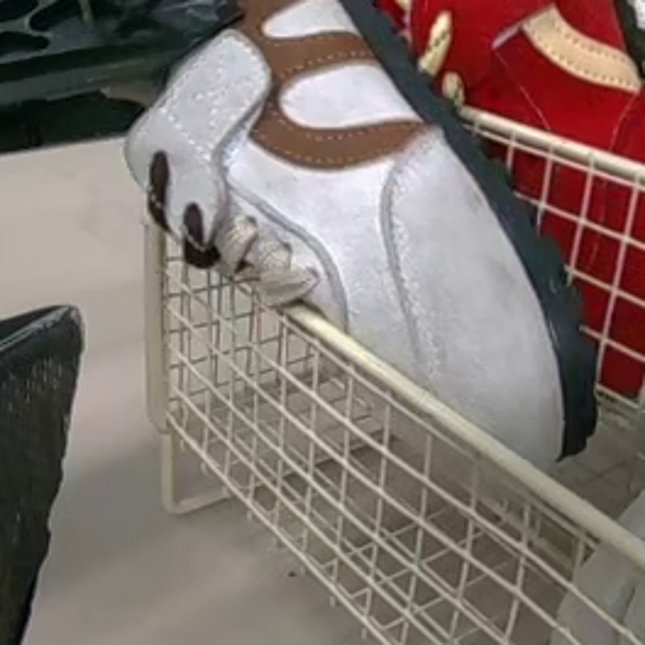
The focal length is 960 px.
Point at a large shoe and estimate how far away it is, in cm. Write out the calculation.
Pixel: (299, 152)
Endpoints: (253, 279), (462, 127)
Size in the image = sqrt((462 - 253)^2 + (279 - 127)^2) = 258 px
Real size ≈ 6.0 cm
Distance = focal length * real size / size in the image = 960 * 6.0 / 258 = 22.3 cm
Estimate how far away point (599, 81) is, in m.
0.242
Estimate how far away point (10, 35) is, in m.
0.204
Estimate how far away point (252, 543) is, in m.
0.302
